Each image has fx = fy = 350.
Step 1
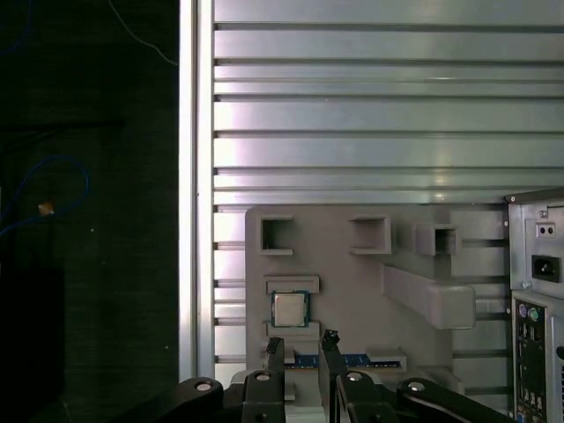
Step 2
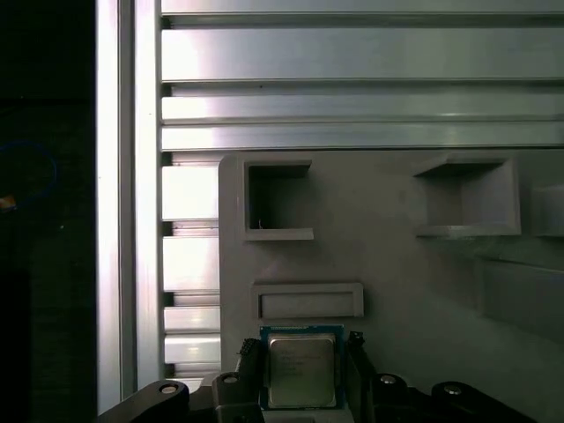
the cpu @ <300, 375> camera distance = 15 centimetres
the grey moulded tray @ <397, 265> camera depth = 19 centimetres
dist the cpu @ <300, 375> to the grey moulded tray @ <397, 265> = 8 centimetres
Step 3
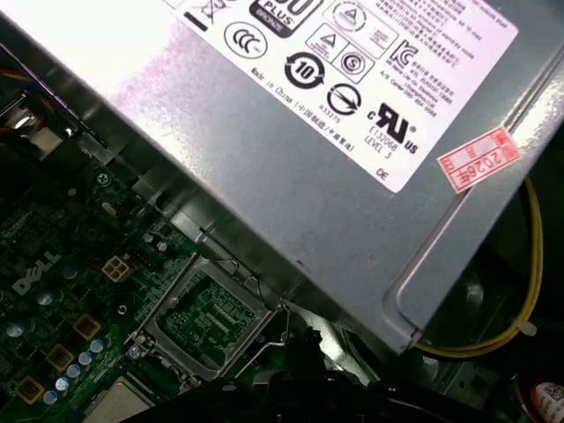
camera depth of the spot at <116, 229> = 19 centimetres
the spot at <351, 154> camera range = 6 centimetres
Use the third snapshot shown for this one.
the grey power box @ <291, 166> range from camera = 6 centimetres
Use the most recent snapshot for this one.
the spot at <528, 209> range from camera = 13 centimetres
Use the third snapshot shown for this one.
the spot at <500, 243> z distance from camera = 20 centimetres
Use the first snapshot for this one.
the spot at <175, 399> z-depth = 9 centimetres
